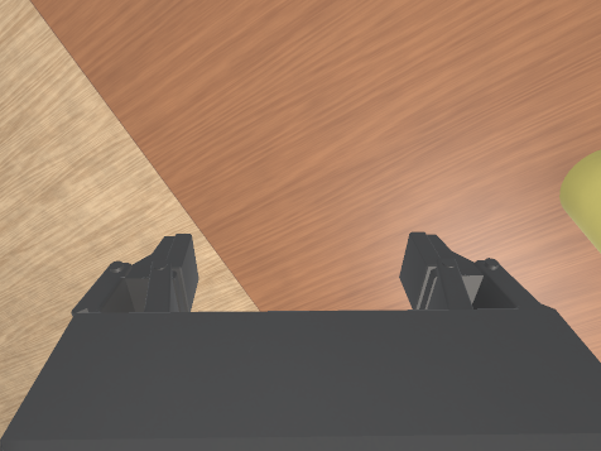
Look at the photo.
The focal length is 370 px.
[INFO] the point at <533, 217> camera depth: 28 cm
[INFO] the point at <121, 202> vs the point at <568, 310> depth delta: 80 cm
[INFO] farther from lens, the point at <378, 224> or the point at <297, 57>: The point at <378, 224>
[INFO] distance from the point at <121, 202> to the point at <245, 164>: 99 cm
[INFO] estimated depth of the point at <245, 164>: 27 cm
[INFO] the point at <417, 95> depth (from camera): 24 cm
